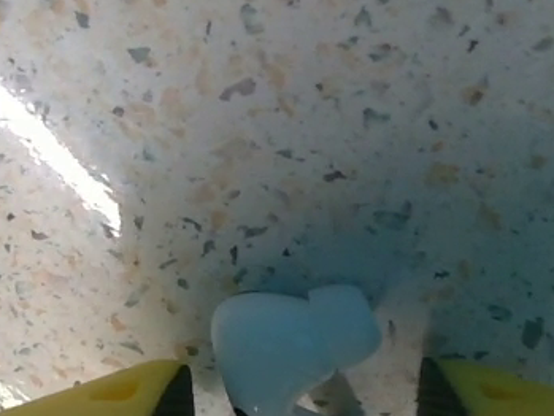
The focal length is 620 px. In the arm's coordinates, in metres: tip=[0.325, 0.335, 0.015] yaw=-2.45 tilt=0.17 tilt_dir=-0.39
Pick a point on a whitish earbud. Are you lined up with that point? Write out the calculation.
Whitish earbud: at (278, 343)
Going straight down, the gripper lands at: (305, 389)
Error right in the image ≈ -0.003 m
Error up in the image ≈ 0.012 m
Image right, in the arm's axes = (cos(yaw), sin(yaw)) = (cos(-2.45), sin(-2.45)) = (-0.770, -0.638)
Image up, in the arm's axes = (-sin(yaw), cos(yaw)) = (0.638, -0.770)
Move = error right × image right + error up × image up = -0.003 × (-0.770, -0.638) + 0.012 × (0.638, -0.770) = (0.010, -0.007) m
Goal = tip + move = (0.325, 0.335) + (0.010, -0.007) = (0.335, 0.328) m
Length of the move = √(0.010² + (-0.007)²) = 0.012 m
Lined up (within 0.02 m)? 0.012 < 0.02, so yes
